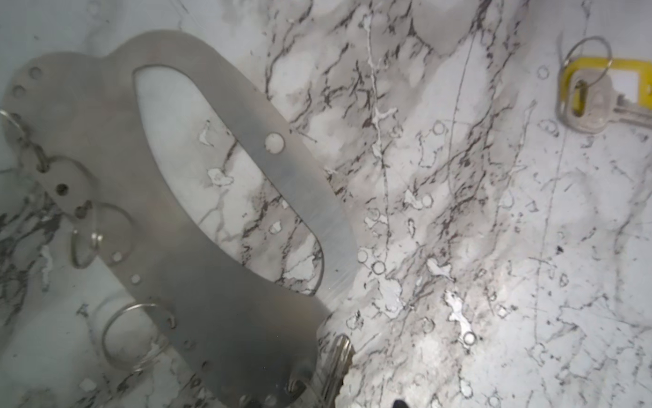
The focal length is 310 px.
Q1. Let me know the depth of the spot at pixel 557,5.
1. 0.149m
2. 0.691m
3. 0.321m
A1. 1

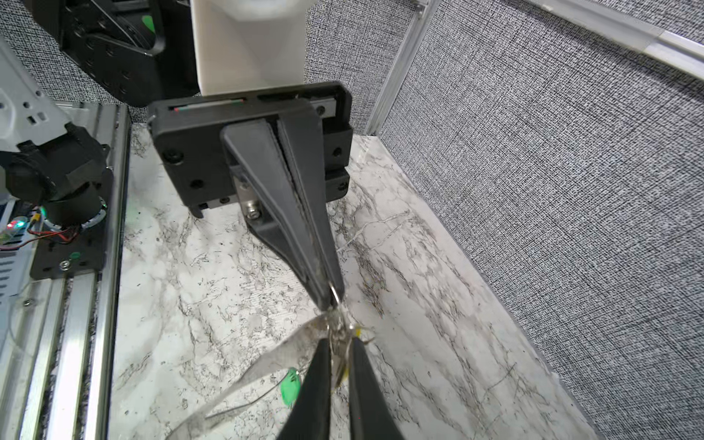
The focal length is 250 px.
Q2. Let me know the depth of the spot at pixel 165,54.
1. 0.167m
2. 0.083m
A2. 1

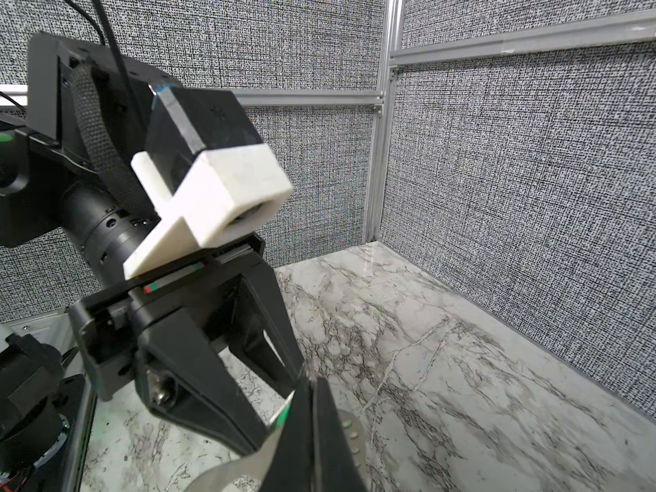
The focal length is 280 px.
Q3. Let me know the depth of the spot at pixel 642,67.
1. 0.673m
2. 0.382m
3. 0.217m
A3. 2

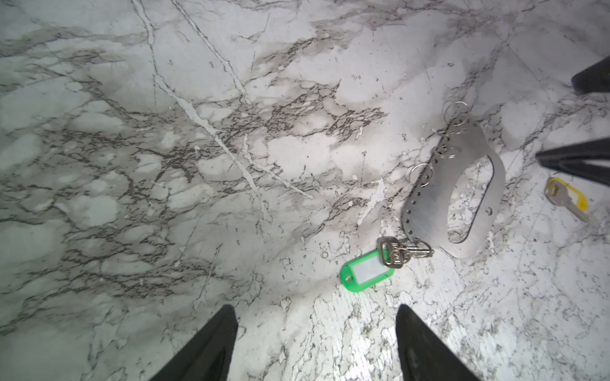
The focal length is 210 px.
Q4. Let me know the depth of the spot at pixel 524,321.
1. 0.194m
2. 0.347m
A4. 1

